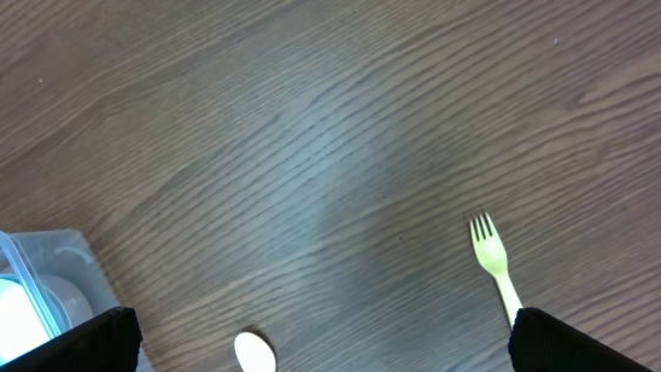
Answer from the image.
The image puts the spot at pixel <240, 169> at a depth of 0.373 meters.
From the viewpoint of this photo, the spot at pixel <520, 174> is 0.359 meters away.
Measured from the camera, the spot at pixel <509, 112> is 0.359 meters away.
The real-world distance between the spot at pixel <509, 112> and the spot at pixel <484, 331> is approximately 0.201 meters.
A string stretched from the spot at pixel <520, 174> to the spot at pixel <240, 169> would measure 0.259 meters.
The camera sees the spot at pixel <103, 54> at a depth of 0.379 meters.
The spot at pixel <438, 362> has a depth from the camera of 0.365 meters.
